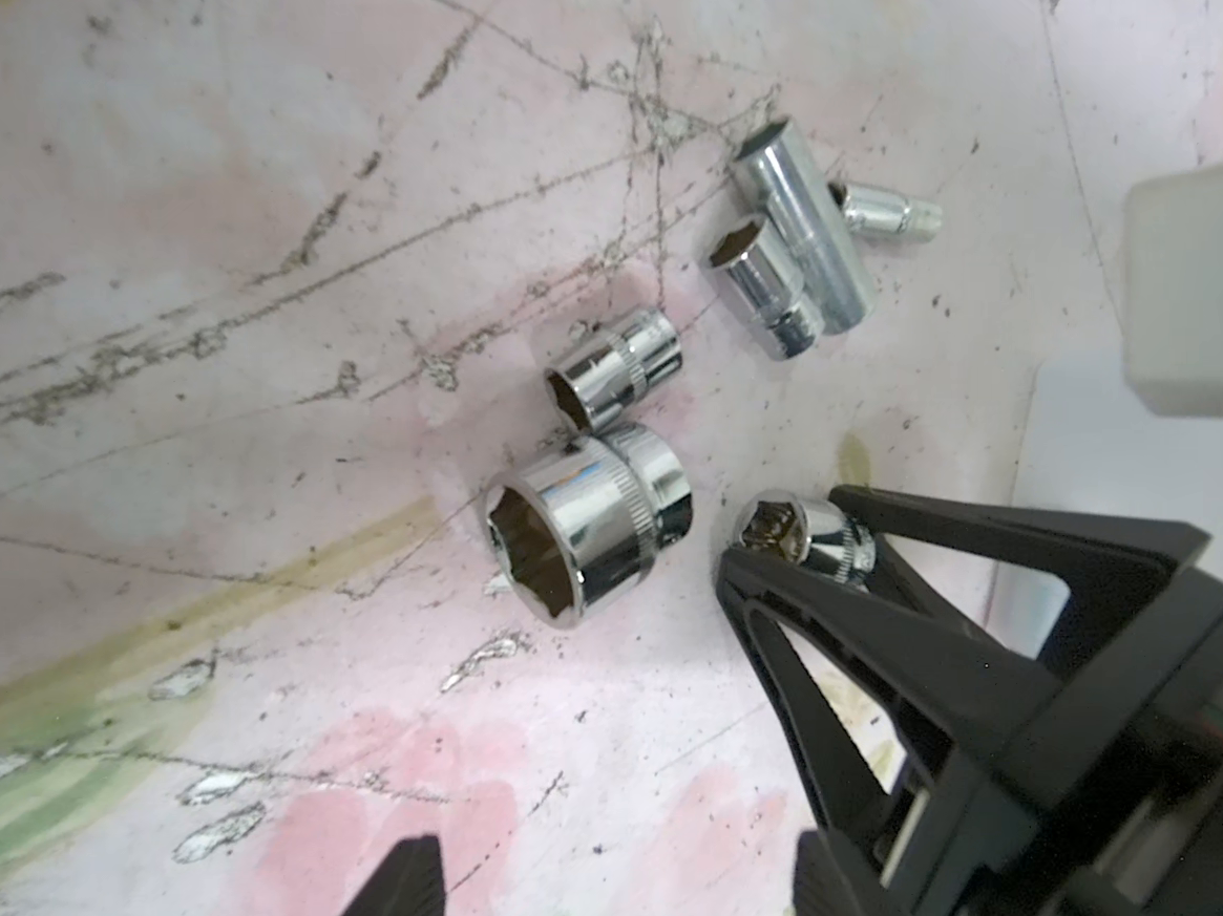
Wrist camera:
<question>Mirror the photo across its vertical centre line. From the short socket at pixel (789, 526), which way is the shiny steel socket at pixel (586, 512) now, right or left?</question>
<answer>right</answer>
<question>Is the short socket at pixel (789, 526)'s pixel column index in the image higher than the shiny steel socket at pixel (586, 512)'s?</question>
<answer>yes</answer>
